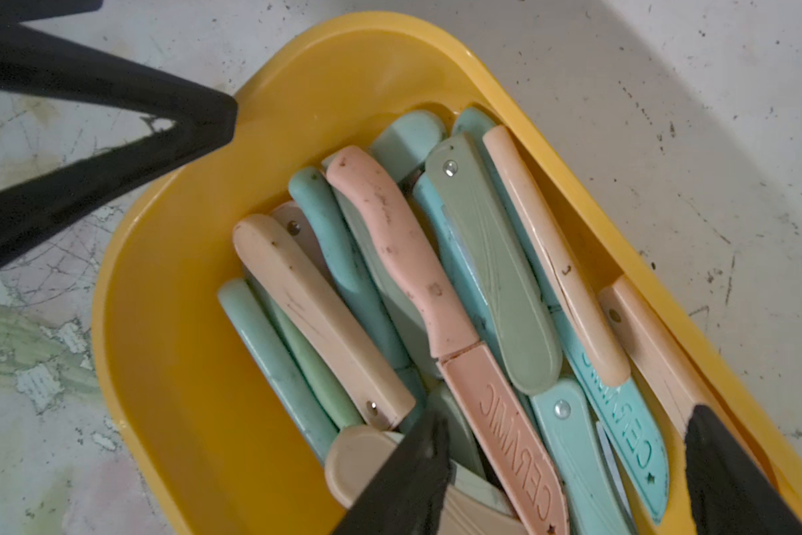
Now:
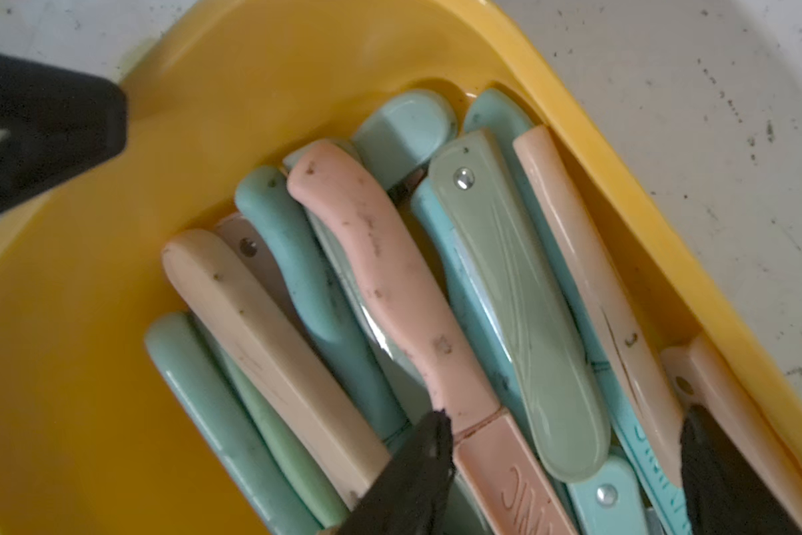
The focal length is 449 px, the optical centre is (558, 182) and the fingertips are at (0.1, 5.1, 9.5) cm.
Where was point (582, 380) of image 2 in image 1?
[539, 316]
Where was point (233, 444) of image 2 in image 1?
[279, 372]
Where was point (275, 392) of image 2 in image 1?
[313, 327]
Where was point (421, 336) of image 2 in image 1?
[419, 282]
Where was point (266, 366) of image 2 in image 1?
[307, 306]
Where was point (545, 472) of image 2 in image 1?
[513, 388]
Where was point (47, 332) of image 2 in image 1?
[159, 279]
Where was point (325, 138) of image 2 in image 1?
[352, 145]
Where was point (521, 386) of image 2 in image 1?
[493, 319]
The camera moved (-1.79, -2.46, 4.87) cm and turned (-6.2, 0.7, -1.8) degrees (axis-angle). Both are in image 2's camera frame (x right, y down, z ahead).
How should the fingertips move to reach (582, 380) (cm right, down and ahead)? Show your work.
In image 1: (539, 316)
Lens distortion: small
Without the rotation = (539, 316) rotated by (6.2, -0.7, 1.8) degrees = (531, 264)
Parallax in y = 264 - 380 = -116 px
Pixels from centre = 264 - 182 = 82 px
Depth = (focal length × move down - pixels from centre × move ahead) / parallax = (449 × (-2.46) - 82 × 4.87) / (-116) = (-1104.54 - 399.34) / (-116) = -1503.88 / (-116) = 13.0 cm
Right of the camera ≈ 0.7 cm
Down from the camera ≈ 5.3 cm
Offset = (right, down, depth) - fingertips = (0.7, 5.3, 13.0) - (0.1, 5.1, 9.5) = (0.6, 0.2, 3.5) cm
Between the fingers? no
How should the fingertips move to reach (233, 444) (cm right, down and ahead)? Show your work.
In image 1: (279, 372)
Lens distortion: small
Without the rotation = (279, 372) rotated by (6.2, -0.7, 1.8) degrees = (277, 310)
Parallax in y = 310 - 444 = -134 px
Pixels from centre = 310 - 182 = 128 px
Depth = (focal length × move down - pixels from centre × move ahead) / parallax = (449 × (-2.46) - 128 × 4.87) / (-134) = (-1104.54 - 623.36) / (-134) = -1727.9 / (-134) = 12.9 cm
Right of the camera ≈ -9.4 cm
Down from the camera ≈ 7.1 cm
Offset = (right, down, depth) - fingertips = (-9.4, 7.1, 12.9) - (0.1, 5.1, 9.5) = (-9.5, 2.0, 3.4) cm
Between the fingers? no
